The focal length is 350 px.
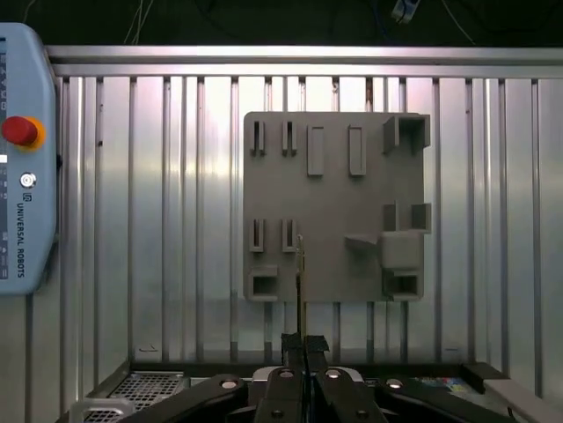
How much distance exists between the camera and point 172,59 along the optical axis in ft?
1.35

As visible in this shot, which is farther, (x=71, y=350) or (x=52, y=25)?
(x=52, y=25)

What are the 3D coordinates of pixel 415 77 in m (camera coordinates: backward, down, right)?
(-0.412, -0.165, 0.161)

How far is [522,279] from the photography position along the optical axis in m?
0.41

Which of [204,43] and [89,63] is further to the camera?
[204,43]

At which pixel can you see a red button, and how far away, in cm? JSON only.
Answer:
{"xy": [19, 130], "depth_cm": 35.3}

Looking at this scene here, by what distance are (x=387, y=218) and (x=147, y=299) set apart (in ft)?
0.95

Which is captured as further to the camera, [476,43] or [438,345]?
[476,43]

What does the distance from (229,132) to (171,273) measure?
0.18 meters

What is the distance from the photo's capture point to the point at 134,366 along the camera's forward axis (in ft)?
1.30

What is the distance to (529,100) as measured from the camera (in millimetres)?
413

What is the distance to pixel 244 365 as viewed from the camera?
0.39 meters

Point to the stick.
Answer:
(302, 273)

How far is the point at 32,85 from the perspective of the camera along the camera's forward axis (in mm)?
373

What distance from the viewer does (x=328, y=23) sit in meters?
1.25

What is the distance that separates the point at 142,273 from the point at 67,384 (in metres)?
0.15

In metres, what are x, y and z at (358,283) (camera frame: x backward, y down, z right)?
(-0.400, 0.076, 0.090)

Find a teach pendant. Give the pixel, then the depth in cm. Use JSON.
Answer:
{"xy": [26, 176], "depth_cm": 36.9}

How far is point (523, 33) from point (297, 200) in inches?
54.45

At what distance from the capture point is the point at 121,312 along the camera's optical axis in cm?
40.3
